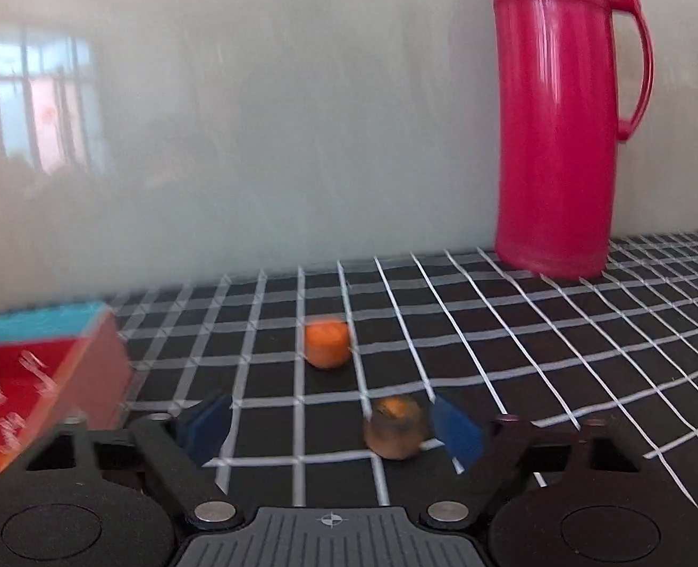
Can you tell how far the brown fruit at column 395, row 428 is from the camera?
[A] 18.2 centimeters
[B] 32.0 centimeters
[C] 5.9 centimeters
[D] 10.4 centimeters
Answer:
A
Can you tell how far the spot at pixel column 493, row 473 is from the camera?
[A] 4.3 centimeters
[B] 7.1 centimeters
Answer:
B
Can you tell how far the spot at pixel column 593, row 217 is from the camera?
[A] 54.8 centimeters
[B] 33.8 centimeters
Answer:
B
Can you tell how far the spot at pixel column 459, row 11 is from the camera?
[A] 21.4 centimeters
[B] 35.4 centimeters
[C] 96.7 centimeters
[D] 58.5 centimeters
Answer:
B
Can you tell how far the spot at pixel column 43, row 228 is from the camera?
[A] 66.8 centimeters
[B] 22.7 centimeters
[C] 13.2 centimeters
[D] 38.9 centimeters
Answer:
D
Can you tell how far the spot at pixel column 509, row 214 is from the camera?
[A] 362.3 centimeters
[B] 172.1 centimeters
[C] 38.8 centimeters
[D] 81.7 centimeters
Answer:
C
